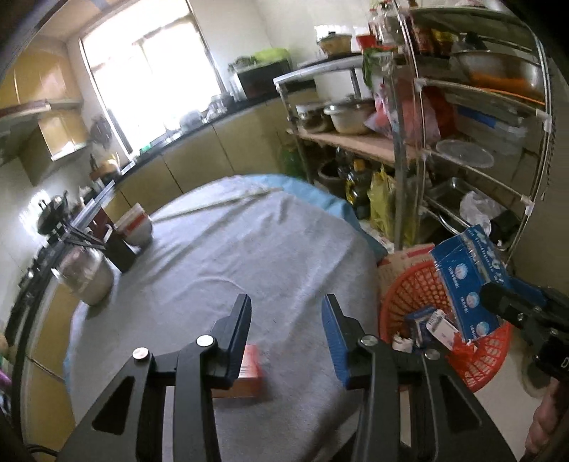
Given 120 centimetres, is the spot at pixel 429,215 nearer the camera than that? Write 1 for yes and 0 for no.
1
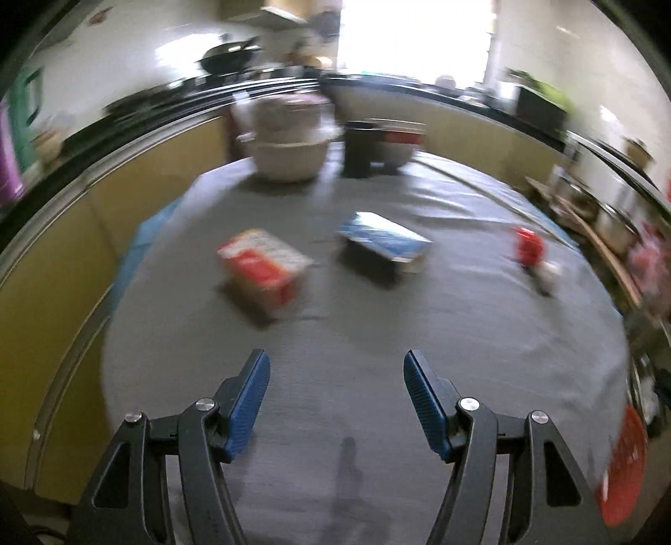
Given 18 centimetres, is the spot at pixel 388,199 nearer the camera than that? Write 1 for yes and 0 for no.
0
